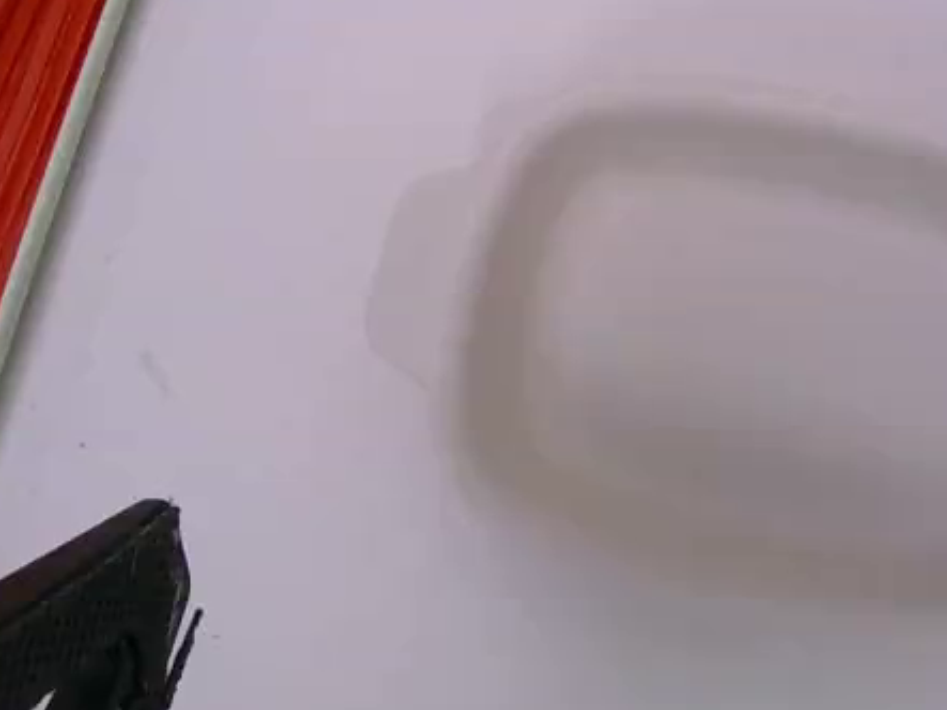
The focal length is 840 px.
1. Would you need to slide right to line up with the white oblong dish at (x=777, y=332)? Return a boolean.
True
2. would 32 cm of forward travel leave the gripper short of the white oblong dish at (x=777, y=332)
Return a boolean.
False
